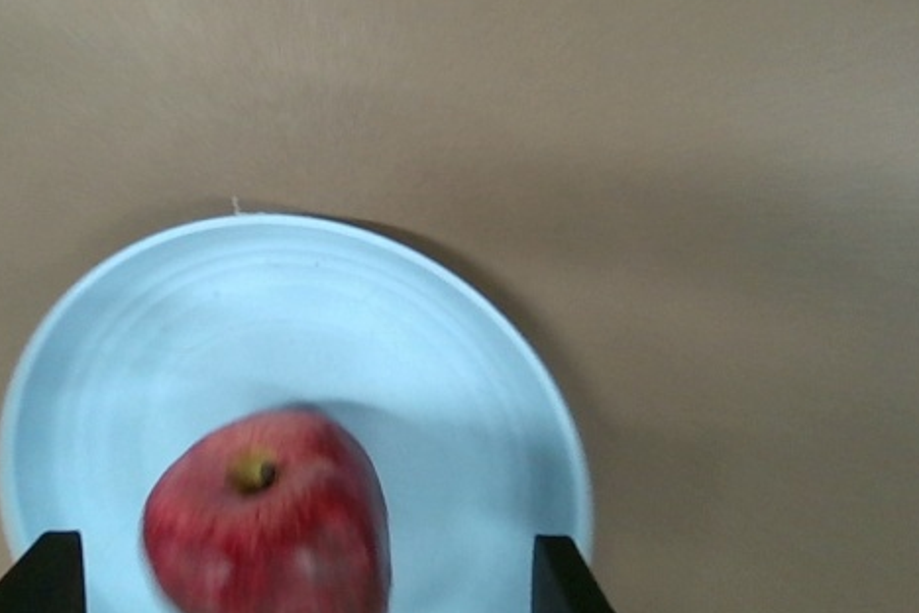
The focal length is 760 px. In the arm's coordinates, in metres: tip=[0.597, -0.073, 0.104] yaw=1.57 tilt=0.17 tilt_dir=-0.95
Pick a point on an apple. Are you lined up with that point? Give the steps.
Apple: at (271, 537)
Spot straight below the gripper: (345, 476)
Error right in the image ~ -0.017 m
Error up in the image ~ -0.009 m
Image right, in the arm's axes = (cos(yaw), sin(yaw)) = (cos(1.57), sin(1.57)) = (0.001, 1.000)
Image up, in the arm's axes = (-sin(yaw), cos(yaw)) = (-1.000, 0.001)
Move = error right * image right + error up * image up = -0.017 * (0.001, 1.000) + (-0.009) * (-1.000, 0.001) = (0.009, -0.017) m
Goal = tip + move = (0.597, -0.073) + (0.009, -0.017) = (0.606, -0.090) m
Distance to move = sqrt(0.009**2 + (-0.017)**2) = 0.019 m
Lined up (within 0.02 m)? 0.019 < 0.02, so yes
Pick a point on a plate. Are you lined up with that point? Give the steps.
Plate: at (213, 301)
Spot straight below the gripper: (345, 476)
Error right in the image ~ -0.051 m
Error up in the image ~ 0.041 m
Image right, in the arm's axes = (cos(yaw), sin(yaw)) = (cos(1.57), sin(1.57)) = (0.001, 1.000)
Image up, in the arm's axes = (-sin(yaw), cos(yaw)) = (-1.000, 0.001)
Move = error right * image right + error up * image up = -0.051 * (0.001, 1.000) + 0.041 * (-1.000, 0.001) = (-0.041, -0.051) m
Goal = tip + move = (0.597, -0.073) + (-0.041, -0.051) = (0.556, -0.124) m
Distance to move = sqrt((-0.041)**2 + (-0.051)**2) = 0.065 m
Lined up (within 0.02 m)? 0.065 >= 0.02, so no
